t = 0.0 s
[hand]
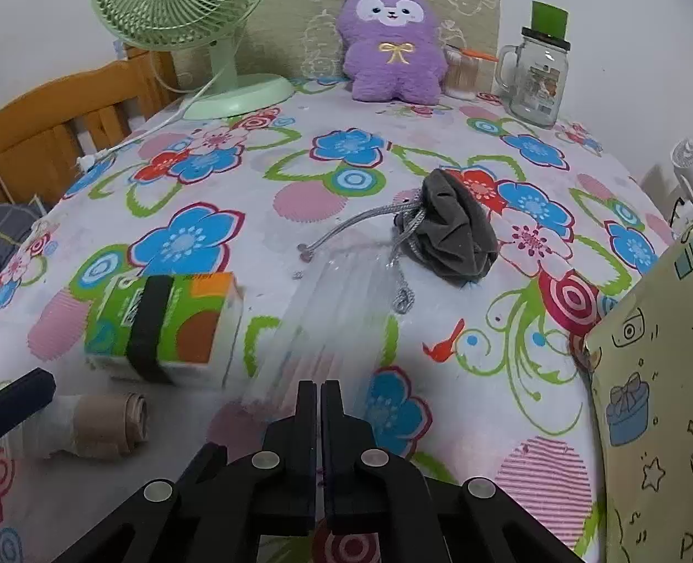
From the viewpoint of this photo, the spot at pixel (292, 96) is 434 mm away.
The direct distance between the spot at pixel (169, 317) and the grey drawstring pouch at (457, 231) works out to 144 mm.
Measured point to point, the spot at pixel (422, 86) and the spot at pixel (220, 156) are 275 mm apart.
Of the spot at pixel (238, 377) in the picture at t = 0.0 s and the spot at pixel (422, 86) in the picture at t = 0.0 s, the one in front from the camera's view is the spot at pixel (238, 377) in the picture at t = 0.0 s.
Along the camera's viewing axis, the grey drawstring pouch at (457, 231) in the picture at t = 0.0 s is 162 mm out.
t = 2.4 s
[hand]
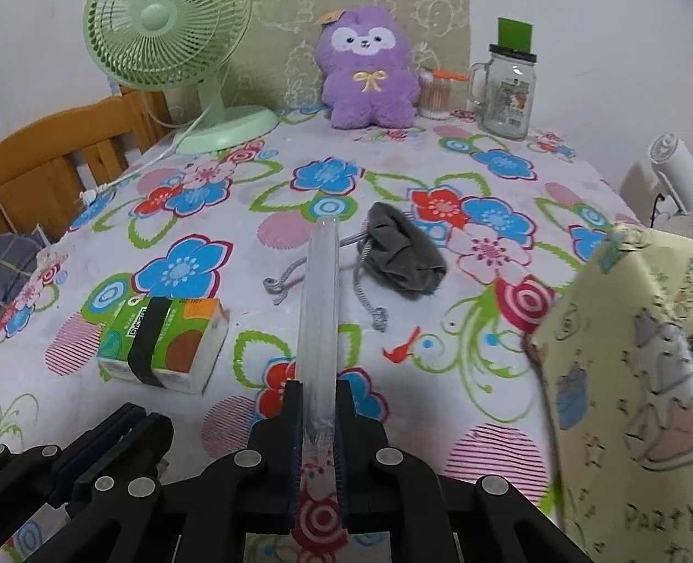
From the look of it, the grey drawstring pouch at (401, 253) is 196 mm from the camera.
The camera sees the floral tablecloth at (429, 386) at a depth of 175 mm.
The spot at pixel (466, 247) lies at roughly 256 mm from the camera.
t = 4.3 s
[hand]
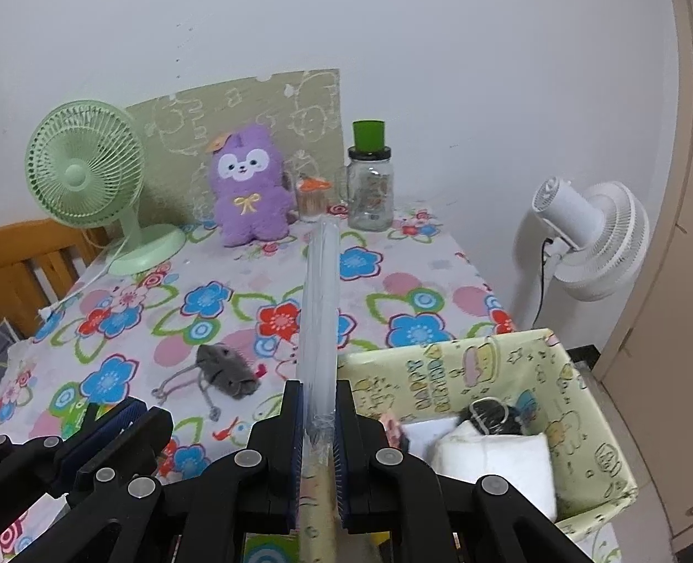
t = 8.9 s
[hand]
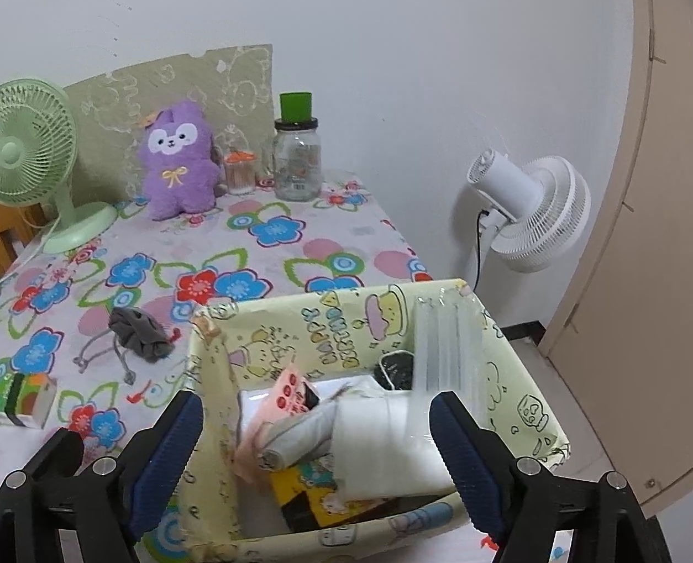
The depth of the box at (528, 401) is 172 mm.
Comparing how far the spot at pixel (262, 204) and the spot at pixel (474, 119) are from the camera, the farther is the spot at pixel (474, 119).
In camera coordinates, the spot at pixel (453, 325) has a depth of 214 mm.
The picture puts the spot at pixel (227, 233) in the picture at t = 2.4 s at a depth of 280 mm.
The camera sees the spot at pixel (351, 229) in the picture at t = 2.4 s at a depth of 275 mm.
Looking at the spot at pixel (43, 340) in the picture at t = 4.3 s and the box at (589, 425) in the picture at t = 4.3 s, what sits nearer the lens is the box at (589, 425) in the picture at t = 4.3 s.
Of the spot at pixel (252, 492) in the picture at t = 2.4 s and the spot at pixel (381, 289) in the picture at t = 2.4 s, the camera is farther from the spot at pixel (381, 289) in the picture at t = 2.4 s.
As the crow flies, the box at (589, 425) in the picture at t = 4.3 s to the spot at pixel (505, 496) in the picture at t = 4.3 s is 176 mm.
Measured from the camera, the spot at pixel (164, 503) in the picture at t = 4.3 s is 58 mm away.
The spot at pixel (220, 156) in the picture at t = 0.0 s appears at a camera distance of 305 mm.
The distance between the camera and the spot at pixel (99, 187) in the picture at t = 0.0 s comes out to 284 mm.
